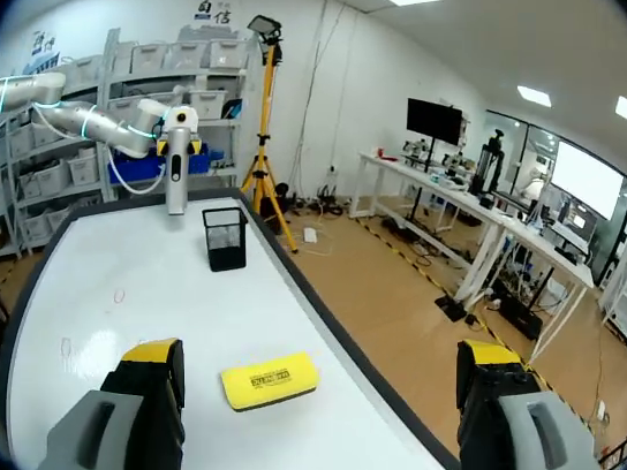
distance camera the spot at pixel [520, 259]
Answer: About 201.9 cm.
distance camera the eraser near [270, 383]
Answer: About 23.3 cm.
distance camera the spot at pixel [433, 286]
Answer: About 178.8 cm.
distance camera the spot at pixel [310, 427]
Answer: About 20.9 cm.
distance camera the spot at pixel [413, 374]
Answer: About 106.5 cm.
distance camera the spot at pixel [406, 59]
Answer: About 265.8 cm.
